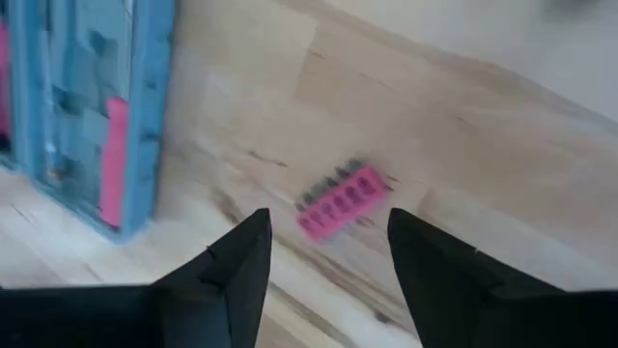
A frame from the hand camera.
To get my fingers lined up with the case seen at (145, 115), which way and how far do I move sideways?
11.3 centimetres to the left
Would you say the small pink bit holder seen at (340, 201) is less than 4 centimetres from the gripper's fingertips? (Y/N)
N
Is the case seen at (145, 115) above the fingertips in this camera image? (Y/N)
Y
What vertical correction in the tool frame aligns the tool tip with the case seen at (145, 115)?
2.2 centimetres up
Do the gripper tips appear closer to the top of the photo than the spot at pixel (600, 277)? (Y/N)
Y
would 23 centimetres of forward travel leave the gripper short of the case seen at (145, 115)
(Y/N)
N
